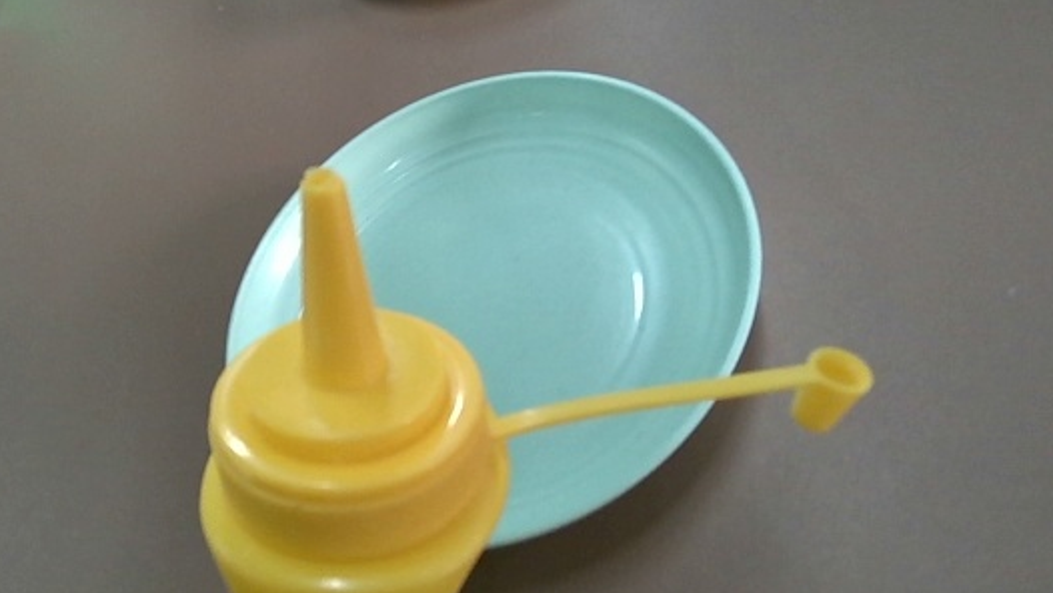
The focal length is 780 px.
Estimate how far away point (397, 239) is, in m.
0.327
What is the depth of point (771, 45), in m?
0.316
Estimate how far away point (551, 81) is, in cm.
31.4
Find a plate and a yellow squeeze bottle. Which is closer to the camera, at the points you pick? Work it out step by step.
Plate: at (557, 217), depth ≈ 30.2 cm
Yellow squeeze bottle: at (353, 495), depth ≈ 9.7 cm
Compare the depths: 9.7 < 30.2
Closer: yellow squeeze bottle
